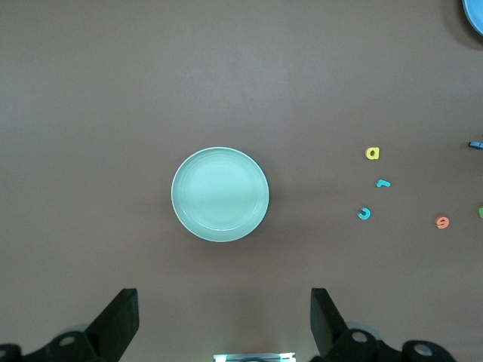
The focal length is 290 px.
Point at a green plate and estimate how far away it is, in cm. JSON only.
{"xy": [219, 194], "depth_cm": 61.2}
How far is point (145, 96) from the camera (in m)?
0.580
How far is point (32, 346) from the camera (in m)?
0.697
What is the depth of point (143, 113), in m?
0.586
